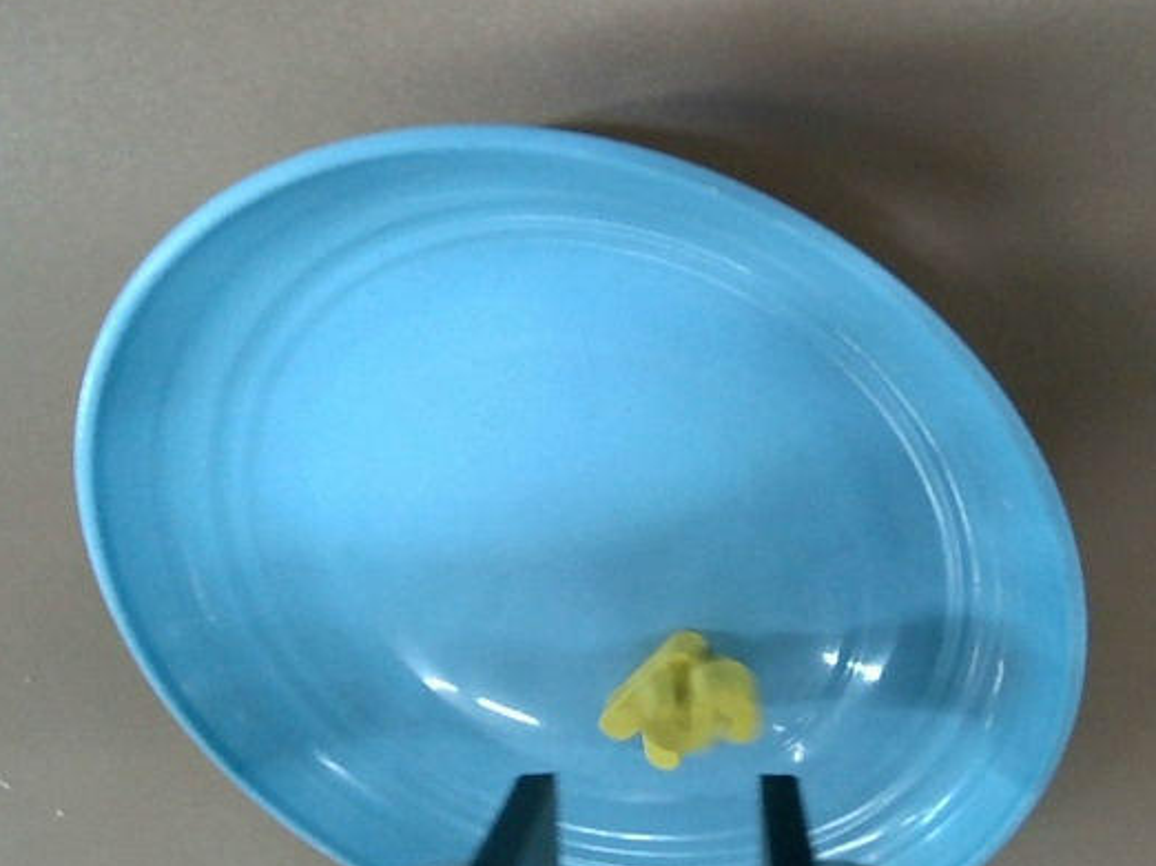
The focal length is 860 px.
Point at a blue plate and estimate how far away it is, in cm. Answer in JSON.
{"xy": [459, 415], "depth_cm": 16.7}
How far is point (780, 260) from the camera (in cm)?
13.5
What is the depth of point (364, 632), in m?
0.20
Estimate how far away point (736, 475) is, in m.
0.16
